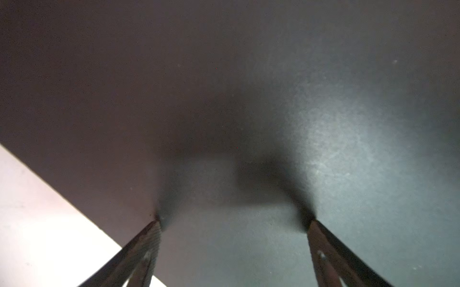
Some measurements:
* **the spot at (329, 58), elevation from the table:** 0.0in.
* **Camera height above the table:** 2.6in.
